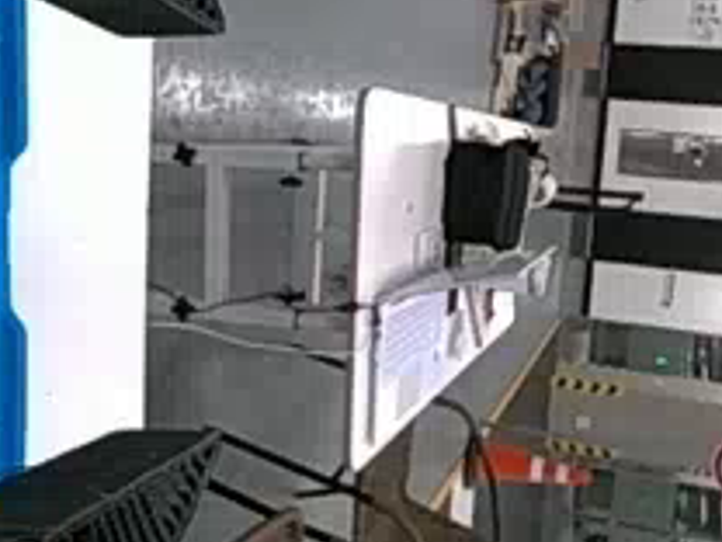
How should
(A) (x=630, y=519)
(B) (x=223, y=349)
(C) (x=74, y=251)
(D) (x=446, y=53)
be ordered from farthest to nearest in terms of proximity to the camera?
(A) (x=630, y=519) → (D) (x=446, y=53) → (B) (x=223, y=349) → (C) (x=74, y=251)

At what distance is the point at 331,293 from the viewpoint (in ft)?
8.176

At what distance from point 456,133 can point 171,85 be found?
758 millimetres

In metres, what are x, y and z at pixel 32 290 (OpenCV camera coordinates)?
(-0.205, 0.011, 0.523)

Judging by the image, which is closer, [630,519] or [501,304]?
[501,304]

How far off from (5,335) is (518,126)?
1.719 meters

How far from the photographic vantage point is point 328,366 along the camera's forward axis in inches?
109.66

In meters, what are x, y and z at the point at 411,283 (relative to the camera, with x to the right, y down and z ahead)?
(0.094, 0.020, 1.344)

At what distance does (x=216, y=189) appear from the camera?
53.34 inches

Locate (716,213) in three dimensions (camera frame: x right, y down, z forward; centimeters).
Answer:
(405.5, -64.9, 802.5)

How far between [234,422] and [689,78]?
24.441 ft

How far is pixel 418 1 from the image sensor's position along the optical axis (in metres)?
3.246

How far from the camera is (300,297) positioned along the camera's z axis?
132.8cm

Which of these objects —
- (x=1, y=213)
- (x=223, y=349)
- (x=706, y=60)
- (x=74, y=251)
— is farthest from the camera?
(x=706, y=60)

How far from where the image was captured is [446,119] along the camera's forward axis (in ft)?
4.851

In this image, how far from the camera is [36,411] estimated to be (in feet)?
1.779

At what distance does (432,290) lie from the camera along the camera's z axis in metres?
1.249

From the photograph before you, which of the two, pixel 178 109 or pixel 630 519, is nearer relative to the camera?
pixel 178 109

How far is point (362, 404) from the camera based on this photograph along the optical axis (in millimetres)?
1198

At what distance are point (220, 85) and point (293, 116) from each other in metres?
0.389

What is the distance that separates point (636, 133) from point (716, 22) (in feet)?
4.983

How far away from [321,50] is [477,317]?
1.195 meters

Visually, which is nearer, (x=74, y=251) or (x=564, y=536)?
(x=74, y=251)
